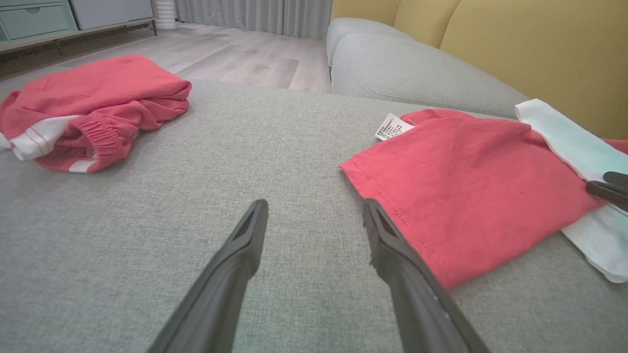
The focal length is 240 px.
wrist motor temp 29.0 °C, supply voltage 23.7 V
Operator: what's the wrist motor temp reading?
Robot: 29.0 °C
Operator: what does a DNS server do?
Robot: It translates domain names into IP addresses.
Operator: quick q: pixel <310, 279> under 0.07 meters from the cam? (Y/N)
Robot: N
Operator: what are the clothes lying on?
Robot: a grey upholstered surface
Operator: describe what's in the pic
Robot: Two dark gripper fingers reach over a grey upholstered surface with bunched red and white clothing on the left and folded red fabric with a white tag on the right, with a yellow backrest and a cabinet behind.
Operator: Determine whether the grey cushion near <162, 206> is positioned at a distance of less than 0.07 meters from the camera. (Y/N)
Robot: N
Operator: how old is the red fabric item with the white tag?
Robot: I can't tell its age from the photo.
